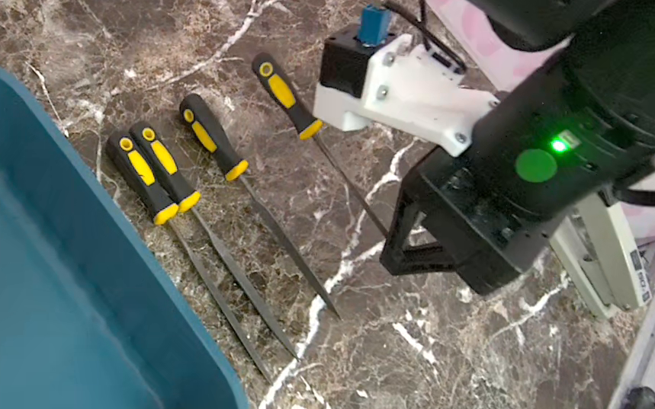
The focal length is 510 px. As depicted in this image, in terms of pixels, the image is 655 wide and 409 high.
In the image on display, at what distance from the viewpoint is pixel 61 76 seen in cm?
30.9

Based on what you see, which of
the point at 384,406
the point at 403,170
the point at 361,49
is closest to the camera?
the point at 361,49

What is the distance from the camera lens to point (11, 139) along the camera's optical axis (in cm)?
23.2

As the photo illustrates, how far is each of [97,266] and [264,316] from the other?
12.2cm

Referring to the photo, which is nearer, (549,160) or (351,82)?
(549,160)

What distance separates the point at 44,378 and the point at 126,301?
0.188 feet

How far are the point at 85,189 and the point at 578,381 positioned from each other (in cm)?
43.1

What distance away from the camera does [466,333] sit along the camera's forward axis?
0.437m

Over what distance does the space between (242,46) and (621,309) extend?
0.392m

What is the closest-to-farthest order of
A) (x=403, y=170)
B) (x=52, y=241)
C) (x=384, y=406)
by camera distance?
1. (x=52, y=241)
2. (x=384, y=406)
3. (x=403, y=170)

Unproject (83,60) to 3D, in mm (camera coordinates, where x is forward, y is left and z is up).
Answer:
(325, 163, 94)

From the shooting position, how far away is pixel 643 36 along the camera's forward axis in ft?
0.755

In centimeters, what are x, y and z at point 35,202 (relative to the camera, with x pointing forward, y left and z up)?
(24.7, 15.6, 0.3)

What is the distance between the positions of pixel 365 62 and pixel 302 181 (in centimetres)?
11.6

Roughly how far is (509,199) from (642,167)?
0.047 metres

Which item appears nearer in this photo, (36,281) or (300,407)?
(36,281)

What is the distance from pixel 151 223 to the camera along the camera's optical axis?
0.307 metres

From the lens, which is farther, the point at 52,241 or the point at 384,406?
the point at 384,406

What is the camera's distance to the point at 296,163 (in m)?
0.405

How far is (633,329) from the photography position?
0.569 metres

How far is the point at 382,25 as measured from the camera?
0.307m

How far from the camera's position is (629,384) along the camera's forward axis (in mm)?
530

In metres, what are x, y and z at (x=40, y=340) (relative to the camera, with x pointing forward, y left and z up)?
(0.233, 0.147, -0.066)
